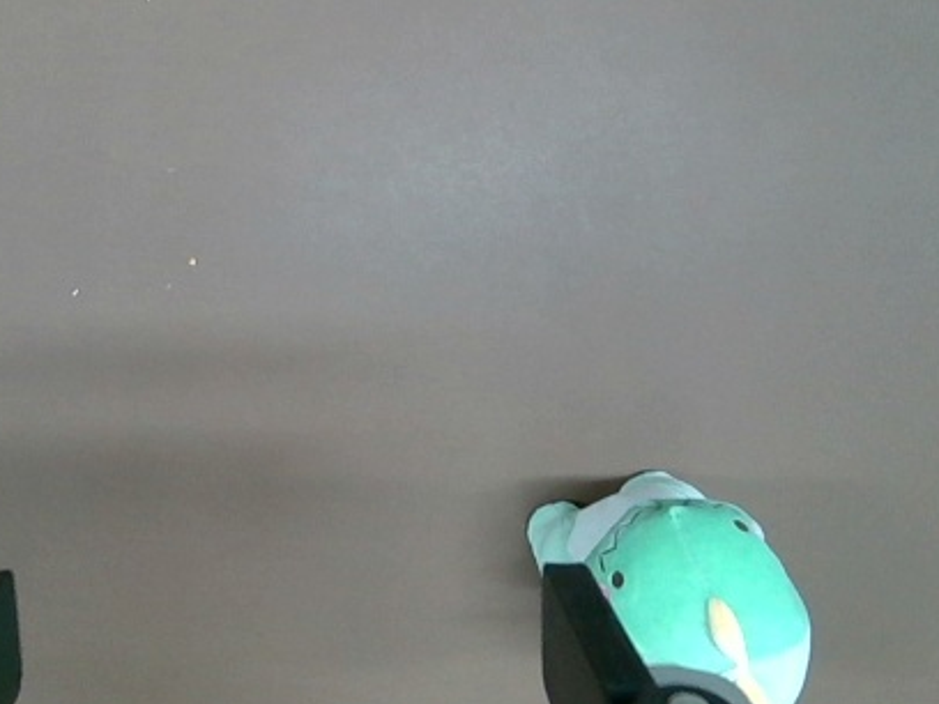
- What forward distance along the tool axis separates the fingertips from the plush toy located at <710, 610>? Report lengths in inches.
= 8.9
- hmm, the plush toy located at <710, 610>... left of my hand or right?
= right
